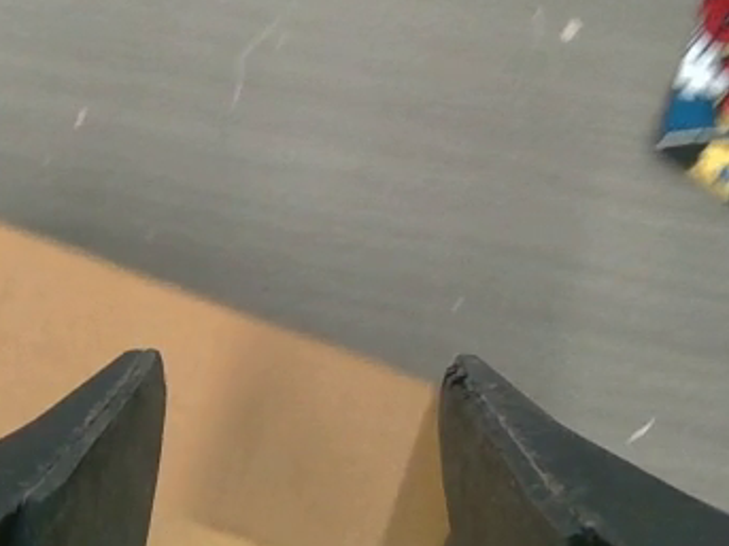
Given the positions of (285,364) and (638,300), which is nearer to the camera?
(285,364)

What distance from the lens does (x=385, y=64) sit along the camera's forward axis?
481 millimetres

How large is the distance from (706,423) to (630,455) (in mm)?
39

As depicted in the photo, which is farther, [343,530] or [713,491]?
[713,491]

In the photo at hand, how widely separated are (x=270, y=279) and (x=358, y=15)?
0.497ft

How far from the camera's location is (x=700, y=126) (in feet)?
1.505

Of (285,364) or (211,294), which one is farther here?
(211,294)

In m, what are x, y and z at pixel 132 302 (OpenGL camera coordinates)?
(-0.066, -0.008, -0.260)

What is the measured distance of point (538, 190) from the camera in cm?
46.3

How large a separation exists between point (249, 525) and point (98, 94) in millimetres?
302

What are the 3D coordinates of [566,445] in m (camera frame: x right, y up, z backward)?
(0.022, -0.019, -0.104)

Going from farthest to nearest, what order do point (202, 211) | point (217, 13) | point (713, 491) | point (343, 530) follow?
1. point (217, 13)
2. point (202, 211)
3. point (713, 491)
4. point (343, 530)

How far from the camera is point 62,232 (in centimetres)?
45.1

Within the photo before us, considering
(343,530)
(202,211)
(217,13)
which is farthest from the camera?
(217,13)

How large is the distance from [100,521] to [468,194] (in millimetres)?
373

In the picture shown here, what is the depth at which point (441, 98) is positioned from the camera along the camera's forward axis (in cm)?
47.6

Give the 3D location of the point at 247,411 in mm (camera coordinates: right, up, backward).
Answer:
(-32, -38, -251)

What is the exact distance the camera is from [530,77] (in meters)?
0.480

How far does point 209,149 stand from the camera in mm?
465

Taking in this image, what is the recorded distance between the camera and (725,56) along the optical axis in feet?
1.540

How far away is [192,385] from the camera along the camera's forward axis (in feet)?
0.829

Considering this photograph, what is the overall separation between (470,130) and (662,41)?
114 millimetres

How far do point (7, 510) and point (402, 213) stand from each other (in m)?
0.383
